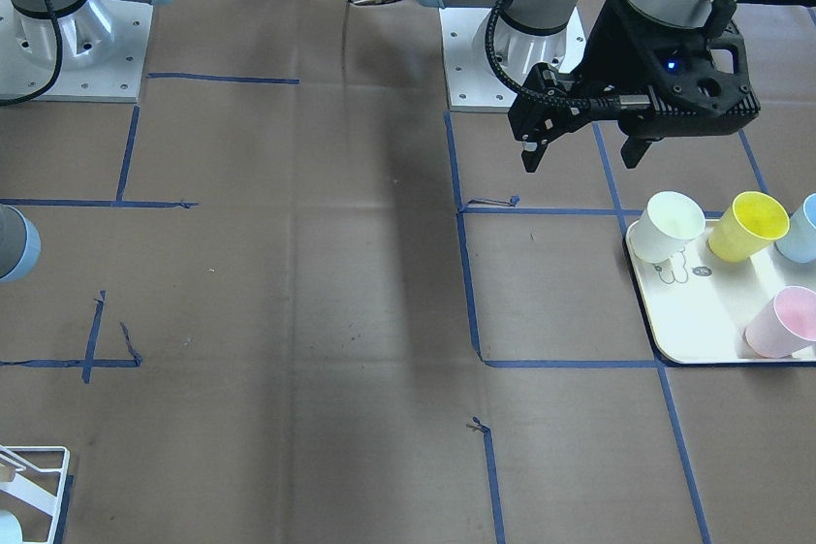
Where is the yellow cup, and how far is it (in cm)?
(752, 222), 93.7 cm
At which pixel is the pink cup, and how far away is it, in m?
(798, 318), 0.873 m
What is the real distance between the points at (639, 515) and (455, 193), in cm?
48.3
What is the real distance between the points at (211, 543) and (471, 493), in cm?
30.0
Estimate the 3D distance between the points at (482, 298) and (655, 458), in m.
0.284
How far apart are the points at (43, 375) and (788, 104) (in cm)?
122.3
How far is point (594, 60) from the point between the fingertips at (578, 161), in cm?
12.7
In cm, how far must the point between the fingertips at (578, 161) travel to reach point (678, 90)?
18.2
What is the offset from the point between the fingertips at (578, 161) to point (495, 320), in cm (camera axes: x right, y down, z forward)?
-0.6, 16.6, 30.1
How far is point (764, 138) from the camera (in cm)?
108.6
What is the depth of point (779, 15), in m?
1.227
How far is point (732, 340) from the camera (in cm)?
89.8
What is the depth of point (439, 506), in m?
0.775
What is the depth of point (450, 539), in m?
0.757
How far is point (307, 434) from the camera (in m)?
0.807
